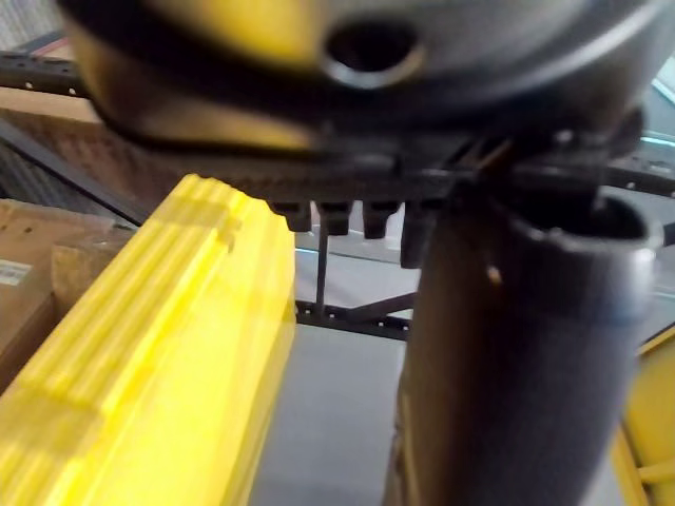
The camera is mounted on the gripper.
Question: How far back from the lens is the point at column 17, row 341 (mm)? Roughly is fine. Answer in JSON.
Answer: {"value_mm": 331}

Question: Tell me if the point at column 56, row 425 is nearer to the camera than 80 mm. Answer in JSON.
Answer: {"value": false}

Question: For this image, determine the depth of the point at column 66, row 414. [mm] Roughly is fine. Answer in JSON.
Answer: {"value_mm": 133}

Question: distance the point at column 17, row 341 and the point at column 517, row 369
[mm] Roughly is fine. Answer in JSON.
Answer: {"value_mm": 479}

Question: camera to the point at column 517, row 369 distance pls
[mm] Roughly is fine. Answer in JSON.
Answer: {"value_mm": 46}

